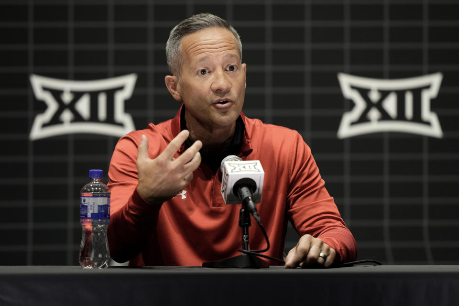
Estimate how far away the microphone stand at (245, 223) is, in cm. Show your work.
Edge pixels: (202, 264), (268, 264)
Real size parallel to the image plane ≈ 12.7 cm
Apparent size = 268 - 202 = 66 px
Focal length ≈ 3310 px
Depth = focal length * real size / apparent size = 3310 * 12.7 / 66 = 636.9 cm
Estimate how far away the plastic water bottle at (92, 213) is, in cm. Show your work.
Edge pixels: (95, 169), (94, 268)
Real size parallel to the image plane ≈ 19.1 cm
Apparent size = sqrt((95 - 94)^2 + (268 - 169)^2) = 99 px
Depth = focal length * real size / apparent size = 3310 * 19.1 / 99 = 638.6 cm
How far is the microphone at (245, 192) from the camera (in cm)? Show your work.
Edge pixels: (256, 160), (257, 220)
Real size parallel to the image plane ≈ 11.6 cm
Apparent size = sqrt((257 - 256)^2 + (220 - 160)^2) = 60 px
Depth = focal length * real size / apparent size = 3310 * 11.6 / 60 = 639.9 cm
